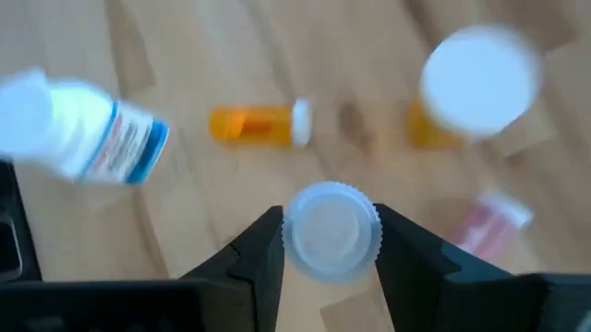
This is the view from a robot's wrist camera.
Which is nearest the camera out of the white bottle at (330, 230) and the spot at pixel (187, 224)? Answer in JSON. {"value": "white bottle at (330, 230)"}
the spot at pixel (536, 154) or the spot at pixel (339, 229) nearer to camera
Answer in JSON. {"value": "spot at pixel (339, 229)"}
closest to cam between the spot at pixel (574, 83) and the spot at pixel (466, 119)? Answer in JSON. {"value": "spot at pixel (466, 119)"}
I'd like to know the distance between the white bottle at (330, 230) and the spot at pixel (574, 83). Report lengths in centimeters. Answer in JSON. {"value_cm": 19}
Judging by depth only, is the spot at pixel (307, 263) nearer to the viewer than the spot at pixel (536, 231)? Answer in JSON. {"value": true}
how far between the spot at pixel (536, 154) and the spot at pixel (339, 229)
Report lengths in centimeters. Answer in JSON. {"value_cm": 16}
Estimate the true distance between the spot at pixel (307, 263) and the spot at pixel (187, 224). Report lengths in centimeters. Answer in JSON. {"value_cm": 14}
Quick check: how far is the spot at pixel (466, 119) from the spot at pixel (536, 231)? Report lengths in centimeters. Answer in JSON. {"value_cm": 10}
